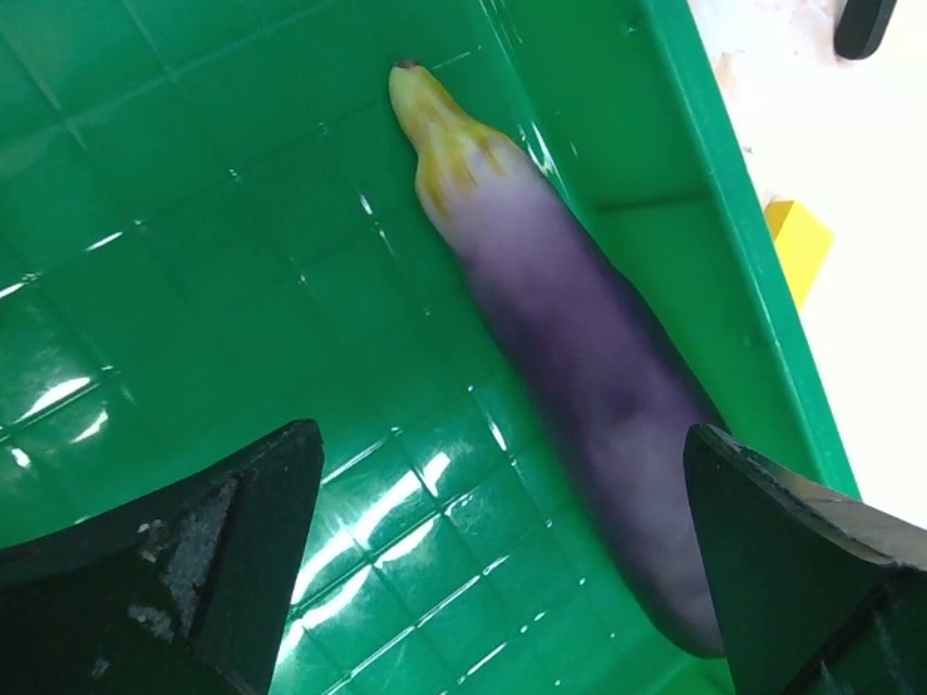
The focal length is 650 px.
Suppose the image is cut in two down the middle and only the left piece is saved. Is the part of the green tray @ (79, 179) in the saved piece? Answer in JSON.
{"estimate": "yes"}
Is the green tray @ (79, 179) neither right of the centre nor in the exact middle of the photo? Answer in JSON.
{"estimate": "yes"}
